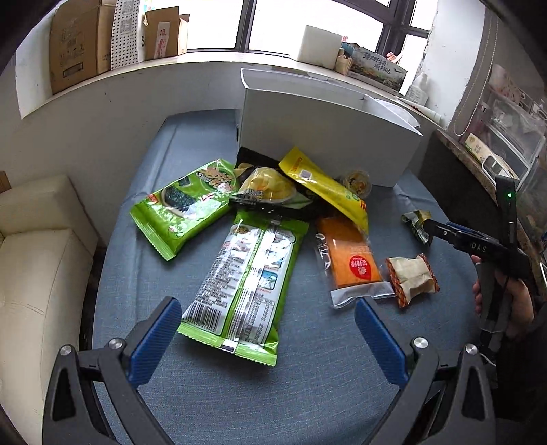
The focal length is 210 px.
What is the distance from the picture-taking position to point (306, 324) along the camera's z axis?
0.554 ft

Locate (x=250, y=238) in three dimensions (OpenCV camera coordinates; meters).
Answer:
(-0.018, 0.001, 0.196)

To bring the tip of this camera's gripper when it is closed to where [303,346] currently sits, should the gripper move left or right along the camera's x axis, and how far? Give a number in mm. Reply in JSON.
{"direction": "right", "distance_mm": 28}

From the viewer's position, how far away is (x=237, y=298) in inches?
6.15

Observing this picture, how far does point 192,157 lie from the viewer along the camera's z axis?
0.29 meters

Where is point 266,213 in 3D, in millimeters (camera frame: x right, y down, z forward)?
(-4, -25, 222)

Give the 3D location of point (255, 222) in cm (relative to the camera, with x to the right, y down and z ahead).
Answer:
(-1.4, -1.5, 21.2)

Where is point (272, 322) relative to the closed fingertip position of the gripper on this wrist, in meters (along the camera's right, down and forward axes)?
(0.002, 0.030, 0.019)

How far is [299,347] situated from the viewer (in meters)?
0.15

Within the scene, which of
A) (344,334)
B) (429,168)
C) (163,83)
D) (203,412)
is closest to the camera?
(203,412)

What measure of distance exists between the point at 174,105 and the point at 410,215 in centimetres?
53.1

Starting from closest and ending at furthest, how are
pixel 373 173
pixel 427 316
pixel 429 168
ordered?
pixel 427 316 → pixel 373 173 → pixel 429 168

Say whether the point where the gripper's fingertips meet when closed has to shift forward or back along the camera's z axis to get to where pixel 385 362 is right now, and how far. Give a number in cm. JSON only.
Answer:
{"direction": "back", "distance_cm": 6.1}

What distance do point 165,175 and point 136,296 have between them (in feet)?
0.57

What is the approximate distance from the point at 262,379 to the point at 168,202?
0.19 meters

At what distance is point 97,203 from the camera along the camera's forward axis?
0.53m

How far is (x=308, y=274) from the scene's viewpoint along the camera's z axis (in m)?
0.20

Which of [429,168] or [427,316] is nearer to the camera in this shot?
[427,316]

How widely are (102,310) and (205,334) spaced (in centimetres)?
10.5

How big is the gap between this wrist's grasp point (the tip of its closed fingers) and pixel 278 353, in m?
0.06

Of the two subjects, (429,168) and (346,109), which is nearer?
(346,109)

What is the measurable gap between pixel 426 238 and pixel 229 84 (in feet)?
1.59

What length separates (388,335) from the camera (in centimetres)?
7.3

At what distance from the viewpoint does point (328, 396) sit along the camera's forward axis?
0.428 feet

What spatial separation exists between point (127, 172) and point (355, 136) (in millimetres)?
583

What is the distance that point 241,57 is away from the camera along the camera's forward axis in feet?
1.42

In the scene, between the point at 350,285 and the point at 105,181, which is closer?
the point at 350,285
